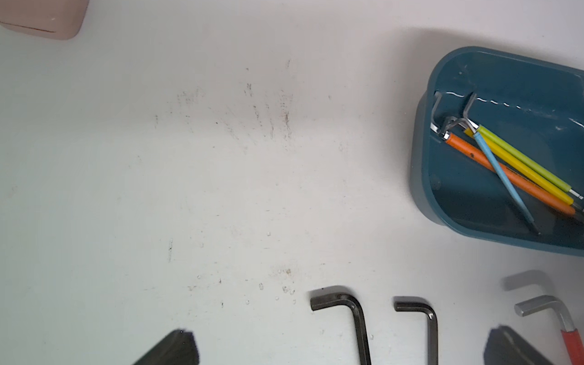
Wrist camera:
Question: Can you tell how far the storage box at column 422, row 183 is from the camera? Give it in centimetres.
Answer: About 24.7 centimetres.

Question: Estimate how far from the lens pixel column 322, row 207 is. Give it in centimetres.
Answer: About 30.7 centimetres.

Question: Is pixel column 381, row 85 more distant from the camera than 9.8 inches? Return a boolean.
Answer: True

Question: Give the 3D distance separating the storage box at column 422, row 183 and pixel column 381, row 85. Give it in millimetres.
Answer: About 127 millimetres.

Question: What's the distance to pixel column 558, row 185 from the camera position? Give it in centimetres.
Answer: About 28.9 centimetres.

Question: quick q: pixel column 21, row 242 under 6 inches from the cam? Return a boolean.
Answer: False

